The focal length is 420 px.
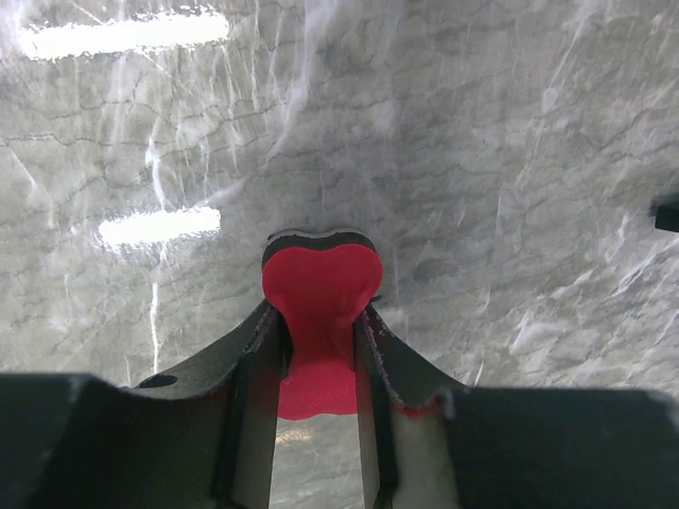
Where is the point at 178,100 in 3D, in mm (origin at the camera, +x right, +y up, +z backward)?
(-45, 45, -117)

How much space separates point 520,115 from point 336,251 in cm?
7.4

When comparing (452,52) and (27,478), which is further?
(452,52)

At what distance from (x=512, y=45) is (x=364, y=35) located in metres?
0.045

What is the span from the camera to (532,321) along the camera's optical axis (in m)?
0.173

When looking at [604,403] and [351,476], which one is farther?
[351,476]

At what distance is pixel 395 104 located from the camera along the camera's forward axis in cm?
12.6

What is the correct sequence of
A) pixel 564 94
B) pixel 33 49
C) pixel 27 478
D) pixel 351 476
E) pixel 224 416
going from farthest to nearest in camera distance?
pixel 351 476
pixel 564 94
pixel 33 49
pixel 224 416
pixel 27 478

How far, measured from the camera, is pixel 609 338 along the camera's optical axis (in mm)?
184

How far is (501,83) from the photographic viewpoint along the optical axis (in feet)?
0.416

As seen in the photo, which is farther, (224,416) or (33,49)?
(33,49)

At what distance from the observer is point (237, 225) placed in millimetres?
137

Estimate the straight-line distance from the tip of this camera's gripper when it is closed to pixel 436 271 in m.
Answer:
0.045

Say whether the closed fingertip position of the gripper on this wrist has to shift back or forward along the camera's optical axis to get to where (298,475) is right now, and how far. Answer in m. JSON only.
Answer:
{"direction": "forward", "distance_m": 0.049}

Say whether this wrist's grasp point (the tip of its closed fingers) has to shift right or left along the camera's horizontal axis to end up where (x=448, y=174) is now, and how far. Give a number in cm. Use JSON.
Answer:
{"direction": "right", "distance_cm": 4.3}

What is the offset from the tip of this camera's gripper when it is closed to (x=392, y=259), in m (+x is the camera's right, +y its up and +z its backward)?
(0.025, 0.017, -0.001)

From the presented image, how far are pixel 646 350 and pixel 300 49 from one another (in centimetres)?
19.9

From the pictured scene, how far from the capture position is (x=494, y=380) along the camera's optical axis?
186 mm

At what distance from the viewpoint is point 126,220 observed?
0.131m

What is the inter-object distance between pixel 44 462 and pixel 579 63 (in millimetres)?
156

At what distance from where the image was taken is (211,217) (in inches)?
5.30

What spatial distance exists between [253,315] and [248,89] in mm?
65

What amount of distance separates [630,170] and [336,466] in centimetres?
17.6

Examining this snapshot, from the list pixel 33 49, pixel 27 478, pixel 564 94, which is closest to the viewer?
pixel 27 478

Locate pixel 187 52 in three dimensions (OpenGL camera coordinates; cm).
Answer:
(-4.1, 5.6, -11.2)

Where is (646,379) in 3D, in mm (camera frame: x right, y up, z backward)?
(150, -59, -200)

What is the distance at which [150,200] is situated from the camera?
129 mm
